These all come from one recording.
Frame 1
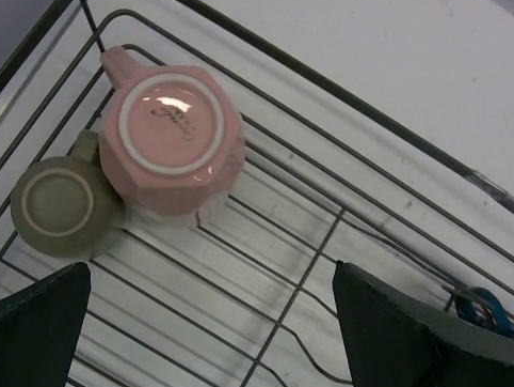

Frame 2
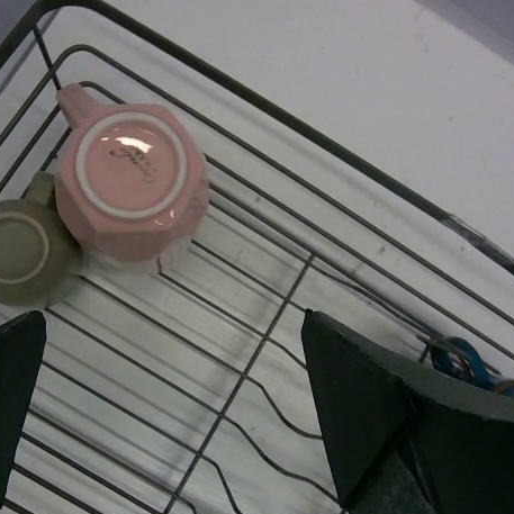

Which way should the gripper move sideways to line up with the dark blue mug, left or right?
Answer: right
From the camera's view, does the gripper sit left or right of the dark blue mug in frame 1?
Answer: left
